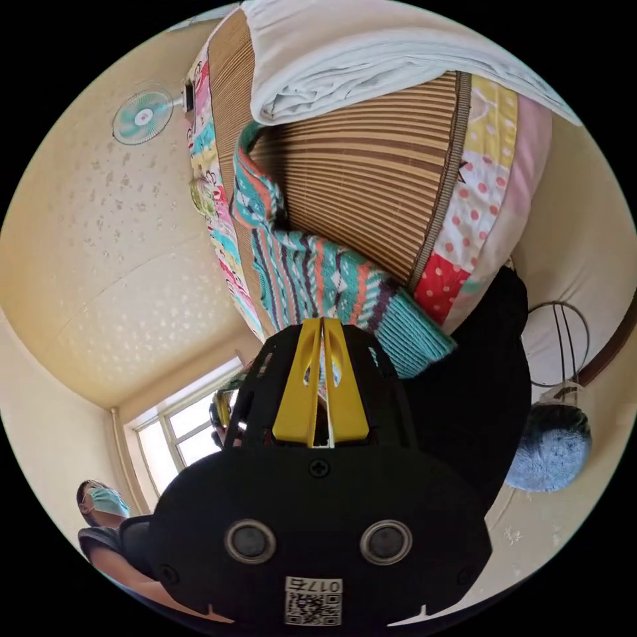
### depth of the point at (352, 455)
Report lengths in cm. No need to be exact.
5 cm

